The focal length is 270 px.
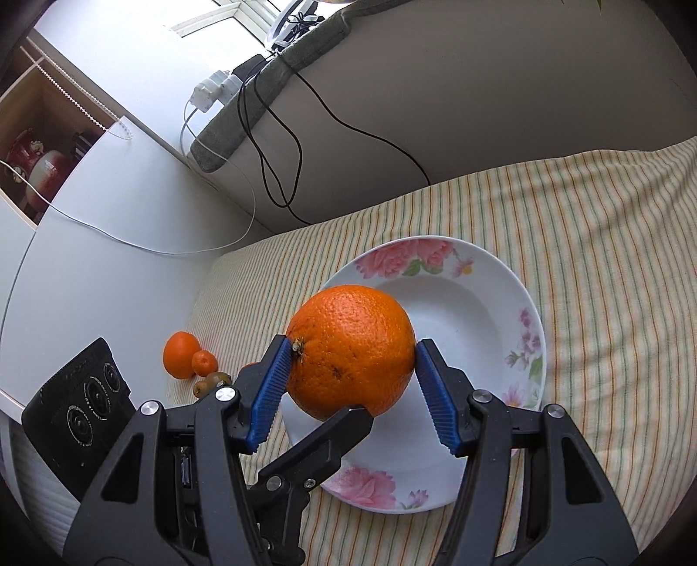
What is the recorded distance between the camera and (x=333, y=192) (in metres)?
0.473

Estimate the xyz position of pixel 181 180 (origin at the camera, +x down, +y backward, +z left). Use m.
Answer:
(-0.210, -0.484, 0.377)

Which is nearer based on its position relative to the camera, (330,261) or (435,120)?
(330,261)

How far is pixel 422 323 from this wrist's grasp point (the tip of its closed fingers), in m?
0.068

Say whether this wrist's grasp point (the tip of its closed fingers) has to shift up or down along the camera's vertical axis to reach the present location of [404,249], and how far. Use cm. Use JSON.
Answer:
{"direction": "up", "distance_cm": 5.5}

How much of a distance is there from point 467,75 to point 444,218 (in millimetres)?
205

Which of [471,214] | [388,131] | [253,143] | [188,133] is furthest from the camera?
[188,133]

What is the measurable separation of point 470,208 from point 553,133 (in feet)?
0.773

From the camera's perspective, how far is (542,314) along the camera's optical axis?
0.444 ft

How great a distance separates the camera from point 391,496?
10.7cm

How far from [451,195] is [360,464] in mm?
226

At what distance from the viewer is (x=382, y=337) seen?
0.368ft

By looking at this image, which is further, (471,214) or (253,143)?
(253,143)

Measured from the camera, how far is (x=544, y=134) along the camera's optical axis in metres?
0.262

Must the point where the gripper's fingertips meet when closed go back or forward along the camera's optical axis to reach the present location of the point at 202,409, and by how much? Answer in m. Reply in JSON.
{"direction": "back", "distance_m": 0.064}

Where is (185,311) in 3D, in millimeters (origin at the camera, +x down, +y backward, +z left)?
(74, -477, 341)

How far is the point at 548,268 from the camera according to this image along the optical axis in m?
0.144

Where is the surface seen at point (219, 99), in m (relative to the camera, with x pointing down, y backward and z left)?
(-0.328, -0.377, 0.244)

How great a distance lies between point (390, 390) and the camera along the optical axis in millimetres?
111

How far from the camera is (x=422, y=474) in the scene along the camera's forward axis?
112 millimetres

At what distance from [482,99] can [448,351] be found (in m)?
0.310

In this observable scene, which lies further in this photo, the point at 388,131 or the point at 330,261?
the point at 388,131

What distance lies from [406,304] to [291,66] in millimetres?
333

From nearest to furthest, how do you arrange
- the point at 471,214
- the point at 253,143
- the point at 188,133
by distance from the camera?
the point at 471,214 < the point at 253,143 < the point at 188,133

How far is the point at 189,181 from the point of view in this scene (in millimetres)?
500

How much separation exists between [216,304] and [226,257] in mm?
111

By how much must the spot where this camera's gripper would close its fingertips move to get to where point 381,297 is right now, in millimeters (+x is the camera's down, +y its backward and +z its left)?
(-26, 2, -14)
